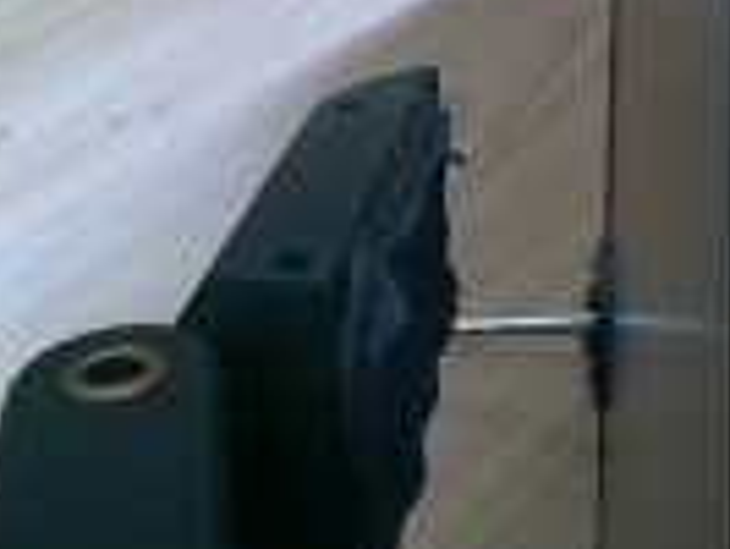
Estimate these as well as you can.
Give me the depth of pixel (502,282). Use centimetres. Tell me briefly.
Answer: The depth of pixel (502,282) is 36.5 cm.
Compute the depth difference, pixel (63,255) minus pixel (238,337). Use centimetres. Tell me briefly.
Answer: The camera's distance to pixel (63,255) is greater than its distance to pixel (238,337) by 27.2 cm.
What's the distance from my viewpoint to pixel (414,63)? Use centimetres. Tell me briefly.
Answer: The depth of pixel (414,63) is 36.9 cm.
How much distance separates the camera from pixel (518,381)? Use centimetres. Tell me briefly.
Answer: The range from the camera to pixel (518,381) is 36.2 cm.
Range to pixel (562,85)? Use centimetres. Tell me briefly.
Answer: Looking through the camera, pixel (562,85) is about 37.6 cm away.
